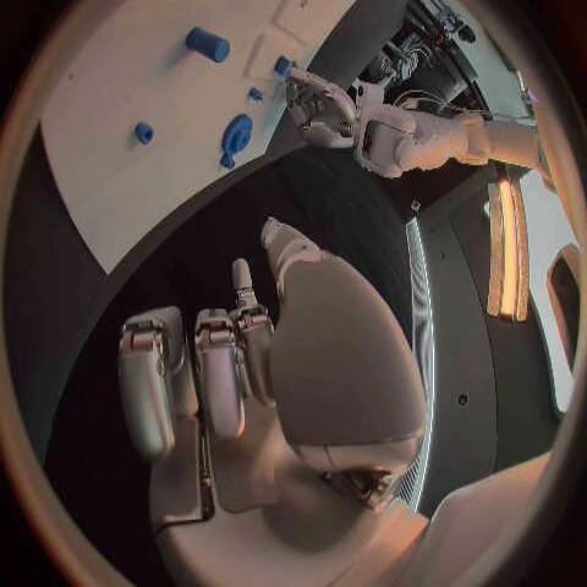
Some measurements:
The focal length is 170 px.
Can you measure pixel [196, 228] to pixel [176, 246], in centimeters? Just about 5.1 centimeters.
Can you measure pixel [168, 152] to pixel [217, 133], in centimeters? Just about 8.1 centimeters.
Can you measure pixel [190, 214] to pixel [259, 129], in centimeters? Just about 19.5 centimeters.
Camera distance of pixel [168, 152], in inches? I'd estimate 5.2 inches.
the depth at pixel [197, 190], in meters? Roughly 0.236 meters.
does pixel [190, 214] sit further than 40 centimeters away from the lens No.
